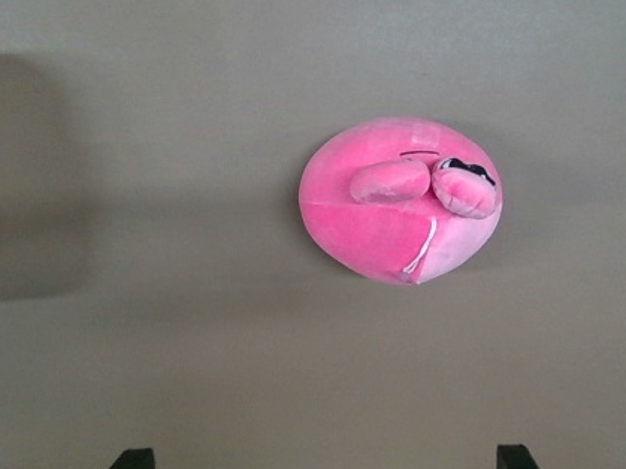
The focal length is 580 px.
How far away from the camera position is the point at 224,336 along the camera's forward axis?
0.659 m

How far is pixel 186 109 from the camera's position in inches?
23.81

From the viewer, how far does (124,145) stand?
0.618 m

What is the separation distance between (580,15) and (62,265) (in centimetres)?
60.1

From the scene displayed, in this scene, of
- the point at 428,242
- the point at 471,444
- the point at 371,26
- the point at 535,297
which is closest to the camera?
the point at 428,242

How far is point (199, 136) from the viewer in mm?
610

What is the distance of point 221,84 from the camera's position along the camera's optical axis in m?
0.596

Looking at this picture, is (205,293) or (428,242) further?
(205,293)

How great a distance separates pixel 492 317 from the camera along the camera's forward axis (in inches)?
24.95

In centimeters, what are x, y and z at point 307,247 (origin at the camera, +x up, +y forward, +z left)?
(-1.4, 63.0, 0.5)

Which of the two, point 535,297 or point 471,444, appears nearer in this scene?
point 535,297

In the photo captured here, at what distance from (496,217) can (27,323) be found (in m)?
0.523

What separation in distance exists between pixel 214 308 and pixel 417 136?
304 millimetres

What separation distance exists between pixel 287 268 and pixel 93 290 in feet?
0.708

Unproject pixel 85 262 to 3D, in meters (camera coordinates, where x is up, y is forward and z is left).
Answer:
(-0.030, 0.649, 0.245)

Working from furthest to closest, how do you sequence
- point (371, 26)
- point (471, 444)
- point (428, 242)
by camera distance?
point (471, 444)
point (371, 26)
point (428, 242)

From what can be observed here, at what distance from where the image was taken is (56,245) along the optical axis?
64.7 cm

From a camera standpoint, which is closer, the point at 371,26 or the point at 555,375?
the point at 371,26

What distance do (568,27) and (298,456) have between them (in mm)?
561

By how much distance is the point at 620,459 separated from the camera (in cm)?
66.4

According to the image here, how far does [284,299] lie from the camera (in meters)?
0.645

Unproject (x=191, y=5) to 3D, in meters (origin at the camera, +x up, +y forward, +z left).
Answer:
(0.224, 0.581, 0.117)

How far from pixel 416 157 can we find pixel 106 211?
346mm
